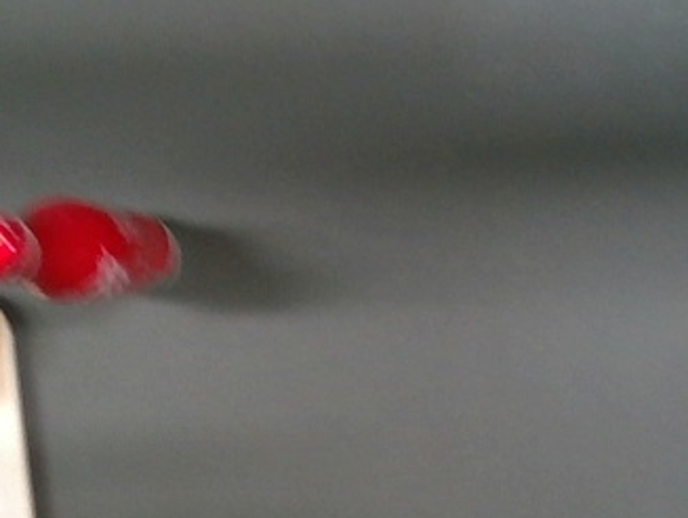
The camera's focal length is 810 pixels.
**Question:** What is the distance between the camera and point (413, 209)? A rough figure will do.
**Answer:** around 51 cm

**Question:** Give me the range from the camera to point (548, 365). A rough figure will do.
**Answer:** around 50 cm

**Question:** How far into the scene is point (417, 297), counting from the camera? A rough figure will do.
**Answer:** around 51 cm

